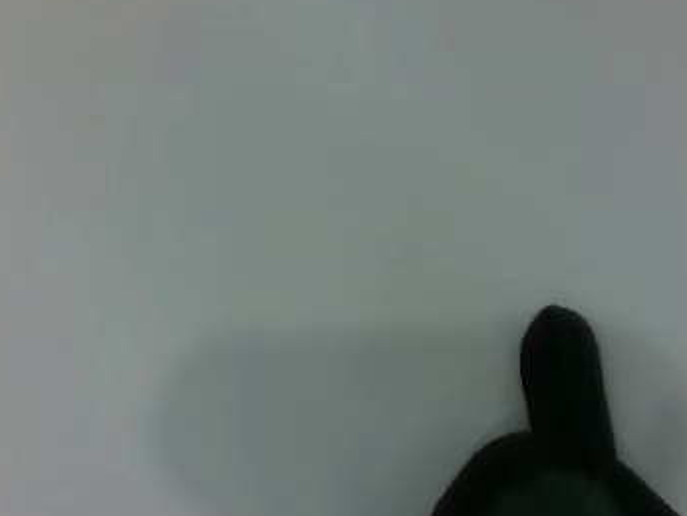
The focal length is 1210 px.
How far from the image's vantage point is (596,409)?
0.236 metres

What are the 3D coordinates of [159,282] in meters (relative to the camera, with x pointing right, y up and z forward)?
(-0.040, -0.005, 0.260)

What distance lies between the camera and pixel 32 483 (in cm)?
24.9

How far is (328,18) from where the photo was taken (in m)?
0.276

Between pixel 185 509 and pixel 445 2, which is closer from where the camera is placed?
pixel 185 509

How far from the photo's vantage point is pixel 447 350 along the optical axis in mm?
247

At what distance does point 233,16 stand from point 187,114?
0.026 m

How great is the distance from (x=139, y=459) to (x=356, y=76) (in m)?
0.096

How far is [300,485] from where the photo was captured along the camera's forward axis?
24.2cm

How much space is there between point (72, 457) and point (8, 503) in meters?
0.016

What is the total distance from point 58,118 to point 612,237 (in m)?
0.126

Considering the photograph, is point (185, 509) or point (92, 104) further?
point (92, 104)

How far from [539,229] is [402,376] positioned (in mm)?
42

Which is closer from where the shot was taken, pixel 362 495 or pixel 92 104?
pixel 362 495

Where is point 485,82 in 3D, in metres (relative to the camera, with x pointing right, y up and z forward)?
(0.031, 0.038, 0.266)

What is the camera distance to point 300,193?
0.263 meters

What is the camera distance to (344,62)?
272 mm

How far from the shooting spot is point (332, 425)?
0.245 m

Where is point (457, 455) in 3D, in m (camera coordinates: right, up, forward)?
(0.023, -0.039, 0.240)

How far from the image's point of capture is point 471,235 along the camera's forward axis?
0.836 ft

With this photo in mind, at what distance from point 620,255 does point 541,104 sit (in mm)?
38
